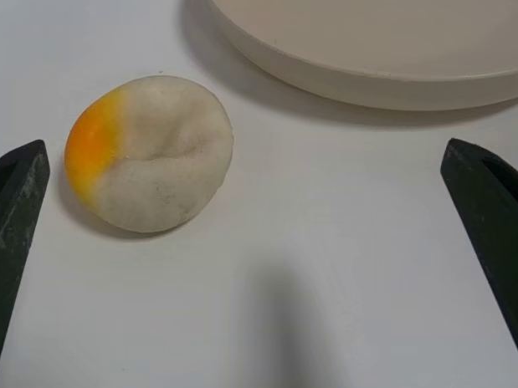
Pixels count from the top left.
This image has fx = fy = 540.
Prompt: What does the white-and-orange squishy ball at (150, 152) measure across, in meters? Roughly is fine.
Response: 0.06 meters.

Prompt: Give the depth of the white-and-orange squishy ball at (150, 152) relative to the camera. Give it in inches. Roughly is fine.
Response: 9 inches.

